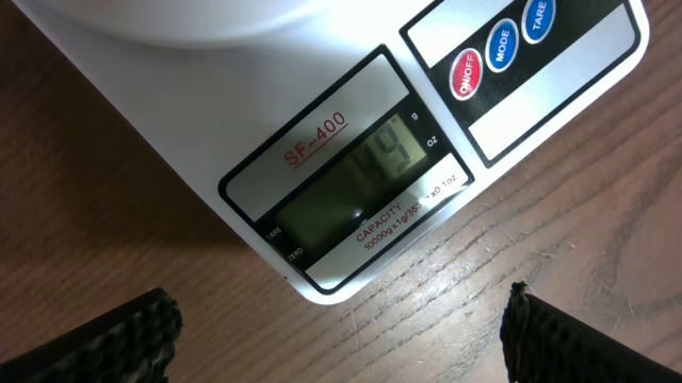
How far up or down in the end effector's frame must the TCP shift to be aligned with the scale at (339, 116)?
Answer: up by 1.8 inches
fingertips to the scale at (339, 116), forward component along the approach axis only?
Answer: approximately 1.4 inches
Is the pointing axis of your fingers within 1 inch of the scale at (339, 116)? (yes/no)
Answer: no
